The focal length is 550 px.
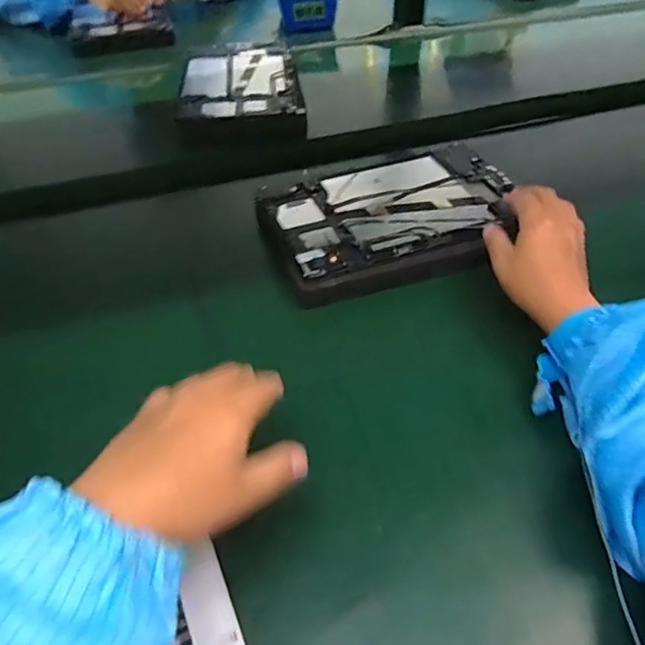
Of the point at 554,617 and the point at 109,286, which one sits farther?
the point at 109,286

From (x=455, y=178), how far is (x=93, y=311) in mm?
367

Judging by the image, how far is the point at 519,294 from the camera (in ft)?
1.311

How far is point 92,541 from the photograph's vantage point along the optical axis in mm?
199

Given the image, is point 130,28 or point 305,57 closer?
point 130,28

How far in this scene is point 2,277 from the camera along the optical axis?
0.458 meters

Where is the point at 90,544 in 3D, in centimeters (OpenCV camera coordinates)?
(-8.3, 8.0, 19.8)

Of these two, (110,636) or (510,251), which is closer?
(110,636)

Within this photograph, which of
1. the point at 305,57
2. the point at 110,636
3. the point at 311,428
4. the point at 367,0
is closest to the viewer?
the point at 110,636

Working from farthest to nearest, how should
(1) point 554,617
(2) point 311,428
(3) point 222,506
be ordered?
(2) point 311,428
(1) point 554,617
(3) point 222,506

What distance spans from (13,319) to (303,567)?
0.987 ft

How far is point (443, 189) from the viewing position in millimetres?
546

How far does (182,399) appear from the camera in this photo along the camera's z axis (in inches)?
10.78

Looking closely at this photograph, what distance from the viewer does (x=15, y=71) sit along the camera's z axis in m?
1.062

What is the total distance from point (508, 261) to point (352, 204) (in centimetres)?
17.6

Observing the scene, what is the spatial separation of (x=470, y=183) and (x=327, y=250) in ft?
0.583

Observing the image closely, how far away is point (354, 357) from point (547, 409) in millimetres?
140

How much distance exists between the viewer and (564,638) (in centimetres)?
27.7

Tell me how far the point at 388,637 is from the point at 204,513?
0.126 m

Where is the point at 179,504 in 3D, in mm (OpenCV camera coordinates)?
(-58, 74, 224)

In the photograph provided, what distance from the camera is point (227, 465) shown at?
24.6 centimetres

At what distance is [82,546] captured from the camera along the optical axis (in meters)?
0.197

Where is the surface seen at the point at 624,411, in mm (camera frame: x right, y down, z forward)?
(164, 48, 299)
